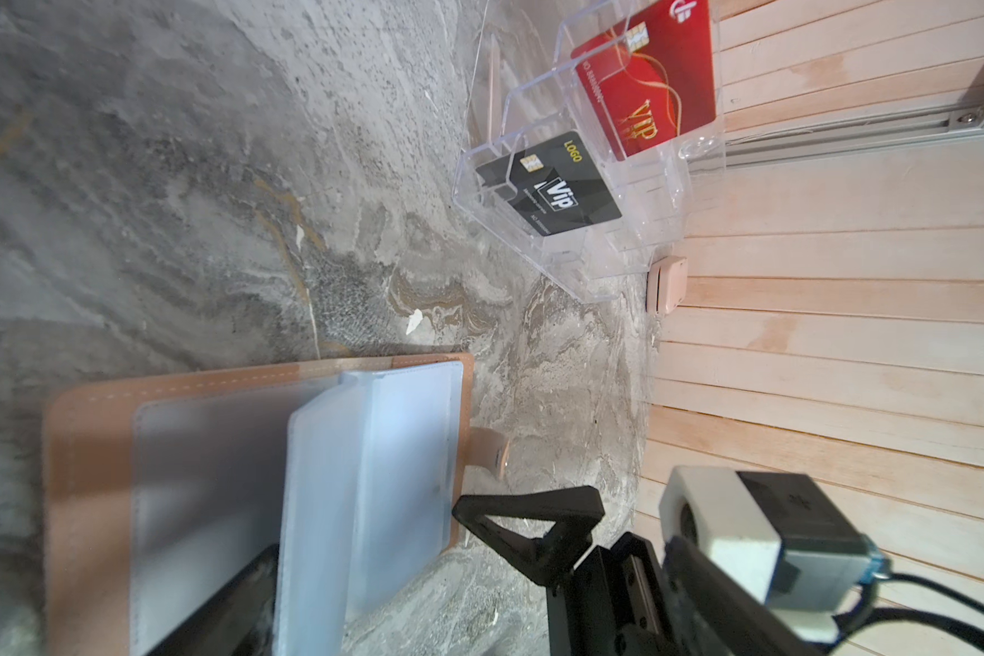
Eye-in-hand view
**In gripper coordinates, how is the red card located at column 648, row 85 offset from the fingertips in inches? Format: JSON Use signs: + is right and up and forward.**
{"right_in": 3.3, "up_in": 4.4, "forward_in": 6.1}

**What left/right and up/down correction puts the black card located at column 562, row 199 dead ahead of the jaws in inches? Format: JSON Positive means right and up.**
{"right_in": 1.9, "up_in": 2.4}

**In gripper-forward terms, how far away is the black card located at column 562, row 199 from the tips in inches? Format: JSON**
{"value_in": 6.4}

